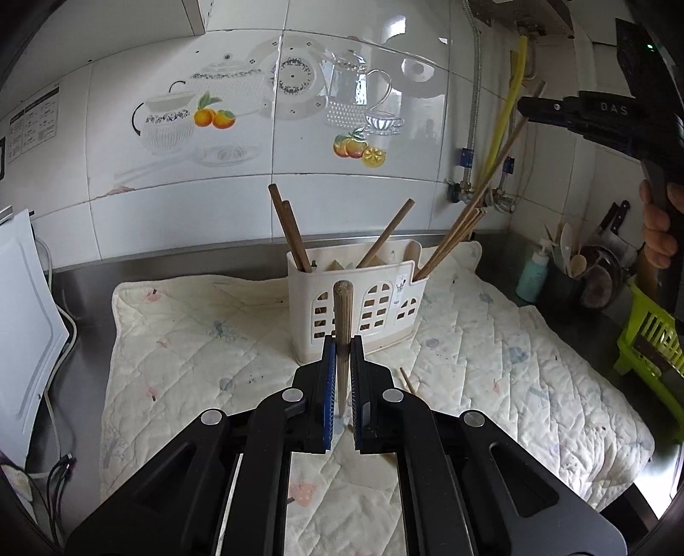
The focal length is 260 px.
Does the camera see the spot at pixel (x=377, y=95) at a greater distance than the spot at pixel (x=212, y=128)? yes
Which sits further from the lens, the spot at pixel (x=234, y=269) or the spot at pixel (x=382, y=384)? the spot at pixel (x=234, y=269)
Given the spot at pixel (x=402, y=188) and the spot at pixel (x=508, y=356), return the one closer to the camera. the spot at pixel (x=508, y=356)
